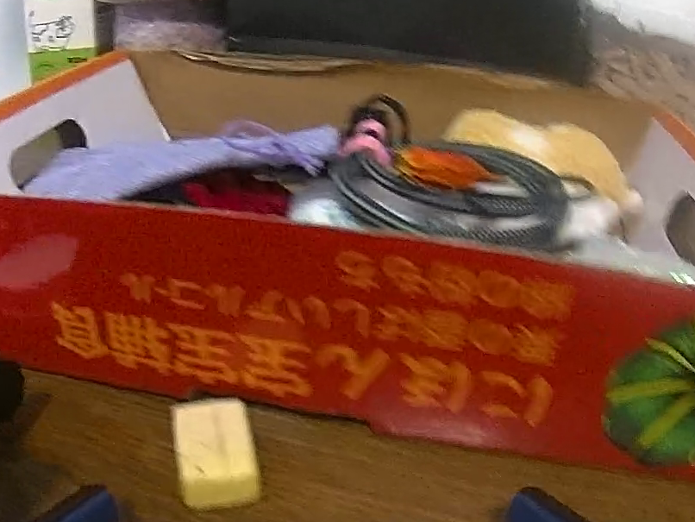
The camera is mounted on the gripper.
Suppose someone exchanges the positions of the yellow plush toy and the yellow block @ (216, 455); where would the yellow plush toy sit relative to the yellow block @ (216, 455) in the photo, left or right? Left.
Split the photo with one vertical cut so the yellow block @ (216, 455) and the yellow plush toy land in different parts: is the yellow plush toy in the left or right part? Right.
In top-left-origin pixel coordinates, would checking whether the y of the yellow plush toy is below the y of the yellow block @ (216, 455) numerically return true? Yes.
